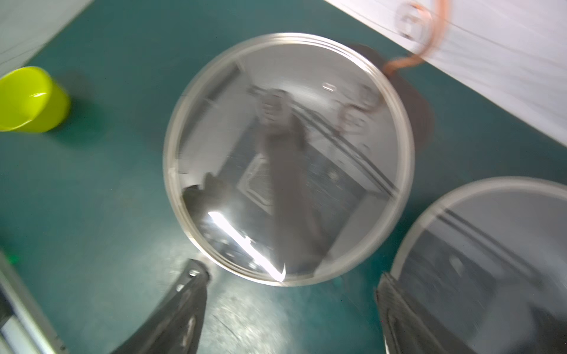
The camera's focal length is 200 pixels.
Please report the left/right offset of the lid seen at <479, 266> from the gripper. Answer in cm.
Right by 26.8 cm.
Along the line the hand is pointing, how far ahead of the fingertips does the lid seen at <479, 266> lie (cm)?
Approximately 13.4 cm.
